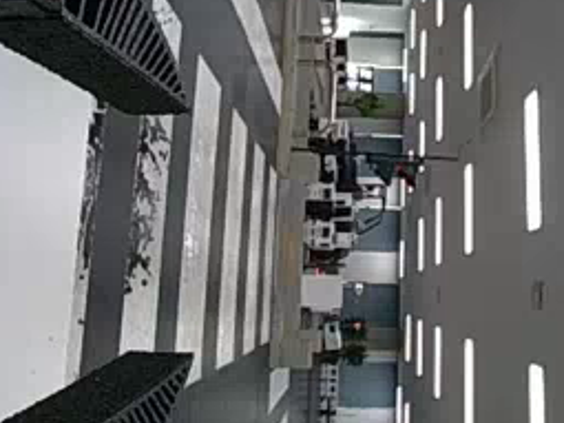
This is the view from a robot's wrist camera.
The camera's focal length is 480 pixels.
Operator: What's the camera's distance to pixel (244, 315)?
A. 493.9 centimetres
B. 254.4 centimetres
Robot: A
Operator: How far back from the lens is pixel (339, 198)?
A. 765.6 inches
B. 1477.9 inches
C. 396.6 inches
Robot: C
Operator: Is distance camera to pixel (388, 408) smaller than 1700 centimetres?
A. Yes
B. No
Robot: A
